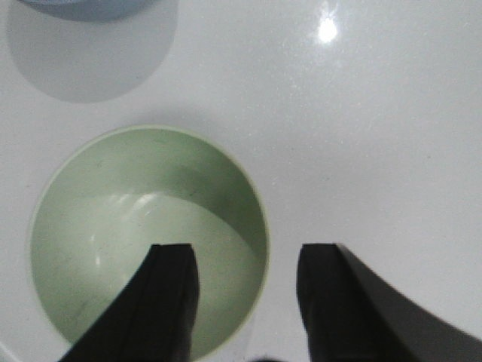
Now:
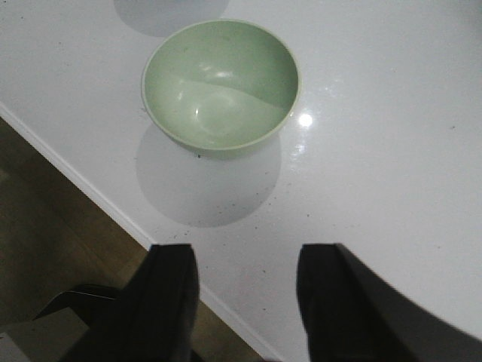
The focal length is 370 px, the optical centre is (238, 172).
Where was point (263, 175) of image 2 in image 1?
hidden
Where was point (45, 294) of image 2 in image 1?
hidden
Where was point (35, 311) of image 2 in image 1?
hidden
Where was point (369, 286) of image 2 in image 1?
on the gripper
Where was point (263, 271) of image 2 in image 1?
out of view
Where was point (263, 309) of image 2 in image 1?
out of view
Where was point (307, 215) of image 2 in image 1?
out of view
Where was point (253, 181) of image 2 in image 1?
hidden
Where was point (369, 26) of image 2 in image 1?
[394, 62]
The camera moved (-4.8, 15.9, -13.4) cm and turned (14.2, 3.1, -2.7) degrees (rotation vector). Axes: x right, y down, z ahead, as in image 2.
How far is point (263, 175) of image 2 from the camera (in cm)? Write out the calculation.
Match in image 1: hidden, so can't triangulate
Depth ≈ 34.4 cm
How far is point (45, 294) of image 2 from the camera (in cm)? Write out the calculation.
Match in image 1: hidden, so can't triangulate
Depth ≈ 104.6 cm
